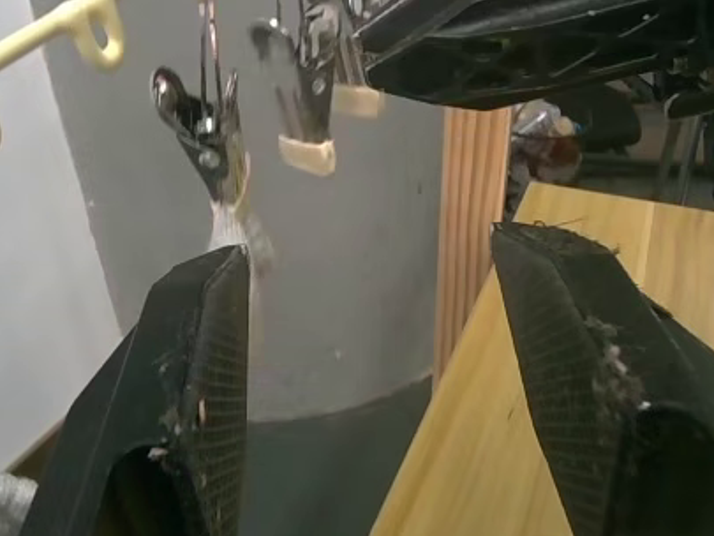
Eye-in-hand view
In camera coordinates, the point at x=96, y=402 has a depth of 0.070 m.
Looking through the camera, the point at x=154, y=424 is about 0.066 m away.
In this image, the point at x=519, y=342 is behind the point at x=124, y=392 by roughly 0.029 m.
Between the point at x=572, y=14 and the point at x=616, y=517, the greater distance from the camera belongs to the point at x=572, y=14.
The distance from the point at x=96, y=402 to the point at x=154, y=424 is 0.008 m.
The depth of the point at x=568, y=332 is 0.078 m.
